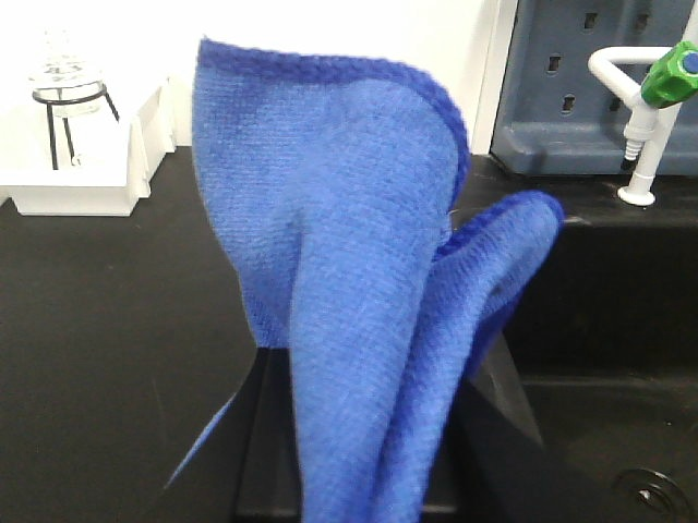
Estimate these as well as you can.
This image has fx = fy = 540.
**Question:** Tell me the distance from the viewpoint to the green-capped tap at (654, 109).
**Answer:** 18.6 inches

**Question:** Which is at less depth: point (215, 333) or the blue cloth at (360, 295)?
**Answer:** the blue cloth at (360, 295)

**Question:** Checking: how far is point (341, 336) from my camera right now?
**Answer:** 3.4 inches

**Question:** How much distance separates the camera from point (111, 311)?
**Answer:** 19.7 inches

**Question:** Camera distance of point (546, 418)?
**Answer:** 28.4 inches

